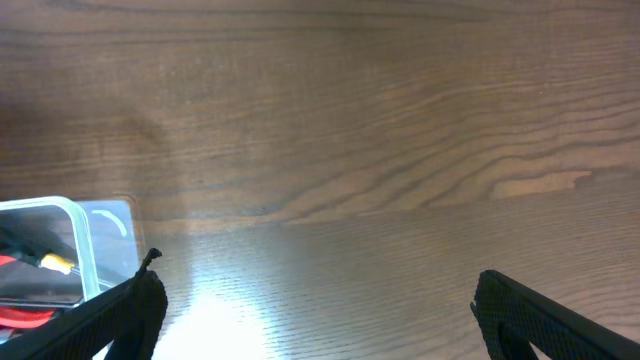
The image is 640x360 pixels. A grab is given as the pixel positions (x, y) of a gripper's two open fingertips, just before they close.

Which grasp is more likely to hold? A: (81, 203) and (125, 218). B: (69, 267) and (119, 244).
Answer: B

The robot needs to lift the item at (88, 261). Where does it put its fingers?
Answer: [[72, 245], [108, 231]]

